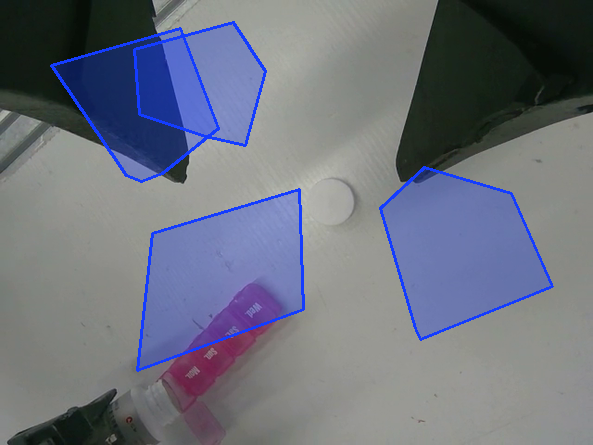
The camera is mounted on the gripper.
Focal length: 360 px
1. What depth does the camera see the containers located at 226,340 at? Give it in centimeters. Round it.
32 cm
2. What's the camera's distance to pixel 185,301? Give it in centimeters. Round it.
34 cm
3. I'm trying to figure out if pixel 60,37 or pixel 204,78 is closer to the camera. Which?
pixel 60,37
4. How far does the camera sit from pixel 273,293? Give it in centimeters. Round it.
33 cm
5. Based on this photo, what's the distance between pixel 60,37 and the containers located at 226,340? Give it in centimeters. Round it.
29 cm
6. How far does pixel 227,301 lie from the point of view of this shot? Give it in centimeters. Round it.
34 cm
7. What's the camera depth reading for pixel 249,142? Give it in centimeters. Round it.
31 cm
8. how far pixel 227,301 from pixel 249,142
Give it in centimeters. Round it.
15 cm
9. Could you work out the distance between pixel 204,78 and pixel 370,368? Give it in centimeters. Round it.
29 cm
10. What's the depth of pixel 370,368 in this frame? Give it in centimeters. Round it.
32 cm
